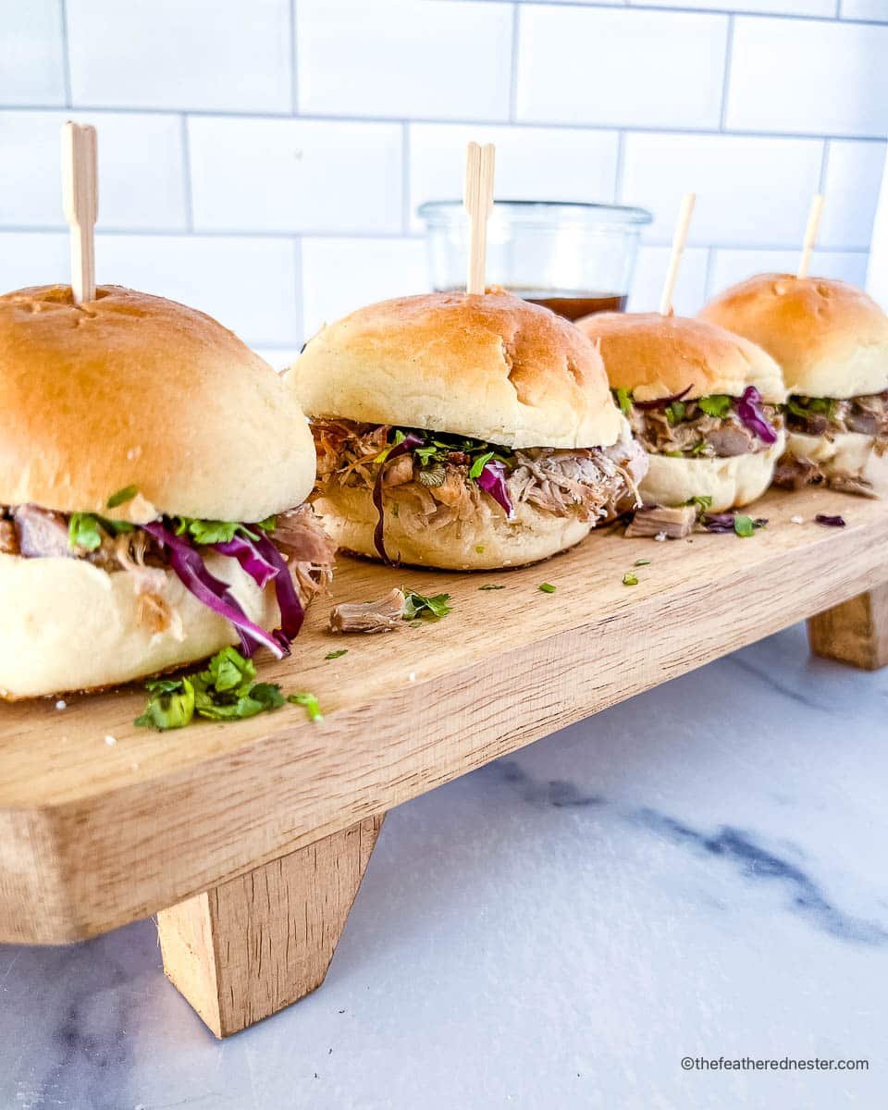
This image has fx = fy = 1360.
1. I'm curious how wide the pulled pork slider at column 462, row 433 is.
0.079 m.
2. I'm curious how wide the bamboo skewer at column 80, row 203 is.
0.006 m.
3. what's the real distance the pulled pork slider at column 462, row 433 to the shredded pulled pork at column 462, row 496
0.014 m.
4. Let me check the distance from the glass jar at column 542, row 252 to the shiny bun crust at column 462, row 371.
0.159 m.
5. What length does the shredded pulled pork at column 462, row 496 have?
0.072 m.
